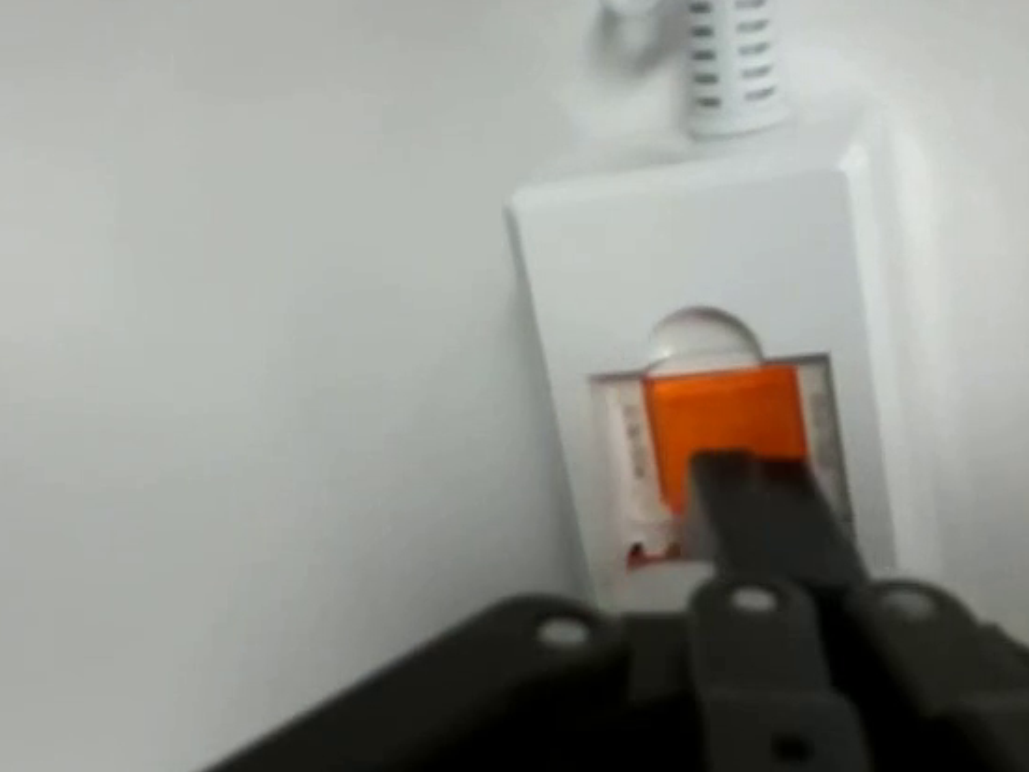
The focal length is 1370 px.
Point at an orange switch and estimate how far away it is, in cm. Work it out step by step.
Pixel: (729, 409)
Endpoints: (655, 449), (804, 428)
Apparent size = sqrt((804 - 655)**2 + (449 - 428)**2) = 150 px
Physical size ~ 2.0 cm
Depth = focal length * physical size / apparent size = 1370 * 2.0 / 150 = 18.3 cm
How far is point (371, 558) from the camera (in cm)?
25.5
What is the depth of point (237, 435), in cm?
25.5
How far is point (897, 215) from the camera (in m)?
0.200
